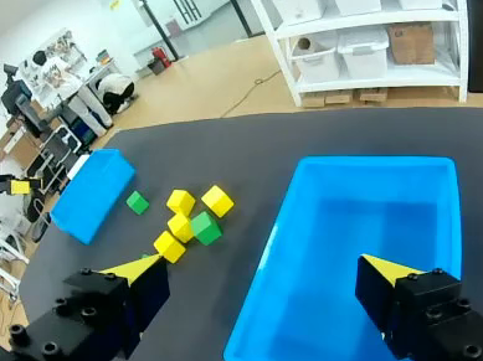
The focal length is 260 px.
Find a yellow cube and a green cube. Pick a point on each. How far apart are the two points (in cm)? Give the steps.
Yellow cube: pixel (220, 204), depth ≈ 37.3 cm
Green cube: pixel (206, 231), depth ≈ 34.4 cm
Offset in the image plane ≈ 3.7 cm
Depth offset = 37.3 − 34.4 = 2.9 cm
Distance = √(offset in the image plane² + depth offset²) = √(3.7² + 2.9²) = 4.7 cm
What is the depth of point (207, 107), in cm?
229.0
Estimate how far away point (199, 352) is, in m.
0.248
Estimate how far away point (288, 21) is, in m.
1.366
